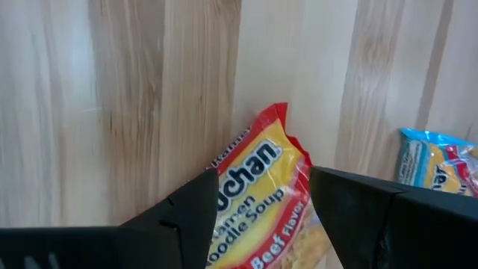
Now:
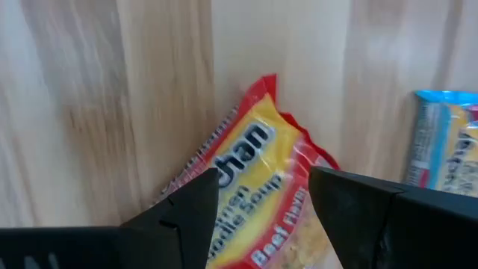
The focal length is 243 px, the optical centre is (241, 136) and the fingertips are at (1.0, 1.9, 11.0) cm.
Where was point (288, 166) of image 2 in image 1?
[290, 182]
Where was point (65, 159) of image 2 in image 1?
[98, 158]
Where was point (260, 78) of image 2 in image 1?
[272, 105]
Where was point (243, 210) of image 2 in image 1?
[248, 218]
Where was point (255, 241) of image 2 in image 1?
[255, 248]
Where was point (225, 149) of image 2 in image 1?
[238, 162]
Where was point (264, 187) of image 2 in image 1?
[268, 199]
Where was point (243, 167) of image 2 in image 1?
[252, 179]
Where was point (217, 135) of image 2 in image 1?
[231, 150]
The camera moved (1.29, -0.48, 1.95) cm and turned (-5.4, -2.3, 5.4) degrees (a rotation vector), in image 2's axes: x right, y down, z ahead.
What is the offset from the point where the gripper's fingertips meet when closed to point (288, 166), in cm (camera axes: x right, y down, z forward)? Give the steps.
Same point in image 1: (290, 182)
Lens distortion: small
With the camera's turn undone = (290, 182) rotated by (5.4, 2.3, -5.4) degrees = (303, 154)
Shift in x = 303 − 288 = 15 px
Pixels from centre = 303 − 241 = 62 px
Depth = (focal length × move right − pixels from centre × move ahead) ÷ shift = (243 × 1.29 − 62 × 1.95) ÷ 15 = (313.47 − 120.9) ÷ 15 = 192.57 ÷ 15 = 12.8 cm
Right of the camera = (x − centre x) × depth ÷ focal length = (288 − 241) × 12.8 ÷ 243 = 2.5 cm
Down from the camera = (y − centre y) × depth ÷ focal length = (166 − 136) × 12.8 ÷ 243 = 1.6 cm
From the fingertips = (right, down, depth) − fingertips = (2.5, 1.6, 12.8) − (1.0, 1.9, 11.0) = (1.5, -0.3, 1.8) cm
Between the fingers? no
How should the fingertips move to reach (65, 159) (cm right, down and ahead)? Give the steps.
Same point in image 1: (98, 158)
Lens distortion: small
With the camera's turn undone = (98, 158) rotated by (5.4, 2.3, -5.4) degrees = (113, 147)
Shift in x = 113 − 65 = 48 px
Pixels from centre = 113 − 241 = -128 px
Depth = (focal length × move right − pixels from centre × move ahead) ÷ shift = (243 × 1.29 − (-128) × 1.95) ÷ 48 = (313.47 − (-249.6)) ÷ 48 = 563.07 ÷ 48 = 11.7 cm
Right of the camera = (x − centre x) × depth ÷ focal length = (65 − 241) × 11.7 ÷ 243 = -8.5 cm
Down from the camera = (y − centre y) × depth ÷ focal length = (159 − 136) × 11.7 ÷ 243 = 1.1 cm
From the fingertips = (right, down, depth) − fingertips = (-8.5, 1.1, 11.7) − (1.0, 1.9, 11.0) = (-9.5, -0.8, 0.7) cm
Between the fingers? no
